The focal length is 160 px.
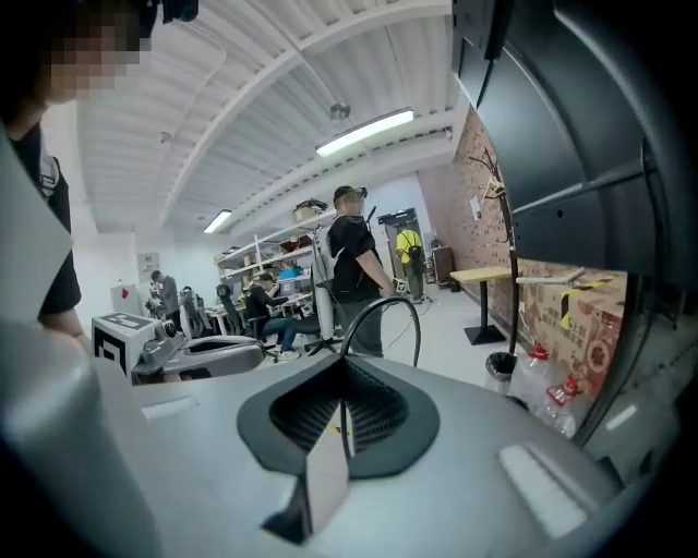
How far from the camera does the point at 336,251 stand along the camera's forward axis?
41.52 inches

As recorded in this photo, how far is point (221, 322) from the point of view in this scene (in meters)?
2.19

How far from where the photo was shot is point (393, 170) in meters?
2.31

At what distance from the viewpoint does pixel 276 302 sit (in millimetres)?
1864

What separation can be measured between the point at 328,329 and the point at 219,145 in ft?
7.91

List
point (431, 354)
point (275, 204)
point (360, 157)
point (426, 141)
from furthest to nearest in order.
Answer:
point (275, 204) → point (360, 157) → point (426, 141) → point (431, 354)

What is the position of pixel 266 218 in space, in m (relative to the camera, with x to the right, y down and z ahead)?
(-1.730, -1.267, 3.338)

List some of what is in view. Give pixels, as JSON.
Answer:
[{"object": "black cable", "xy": [387, 300]}]

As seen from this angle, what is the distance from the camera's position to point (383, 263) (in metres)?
3.44

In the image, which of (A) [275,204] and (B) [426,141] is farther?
(A) [275,204]

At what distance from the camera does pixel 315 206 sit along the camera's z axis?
2.51 m

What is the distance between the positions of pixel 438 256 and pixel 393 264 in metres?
1.25

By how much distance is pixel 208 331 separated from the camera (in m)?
2.10

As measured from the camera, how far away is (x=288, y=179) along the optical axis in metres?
2.49

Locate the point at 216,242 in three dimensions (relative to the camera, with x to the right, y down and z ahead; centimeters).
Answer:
(-329.1, -85.4, 356.0)

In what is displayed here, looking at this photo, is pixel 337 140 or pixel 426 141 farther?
pixel 426 141

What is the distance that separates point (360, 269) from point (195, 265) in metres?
4.00

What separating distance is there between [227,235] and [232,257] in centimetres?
90.8
